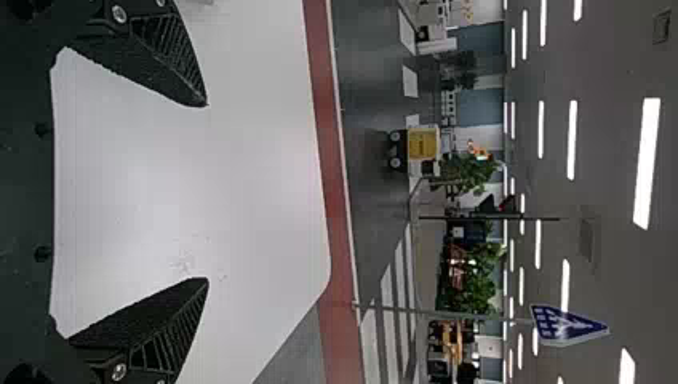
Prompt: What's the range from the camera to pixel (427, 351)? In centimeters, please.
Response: Around 745.3 cm.

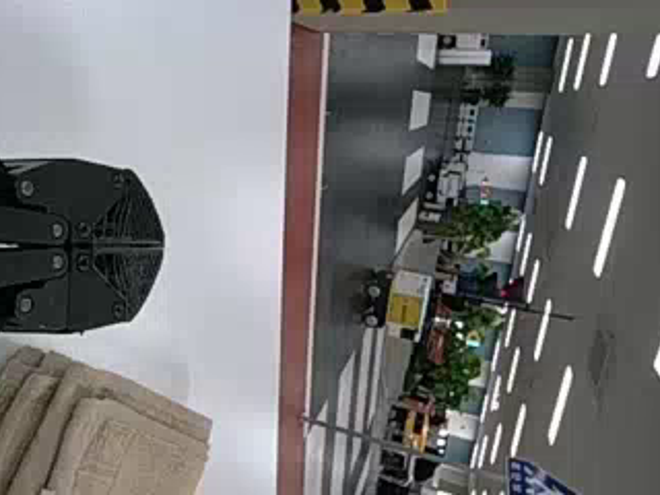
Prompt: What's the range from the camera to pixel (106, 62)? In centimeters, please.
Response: Around 24.8 cm.

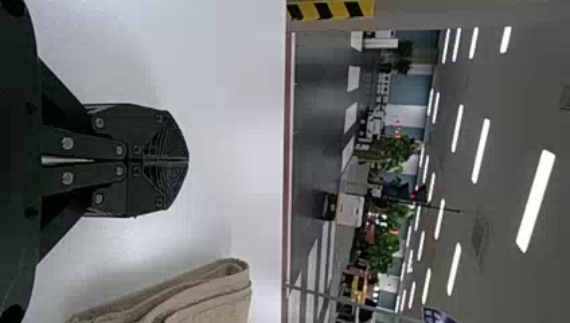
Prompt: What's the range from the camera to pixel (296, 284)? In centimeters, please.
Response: Around 414.9 cm.

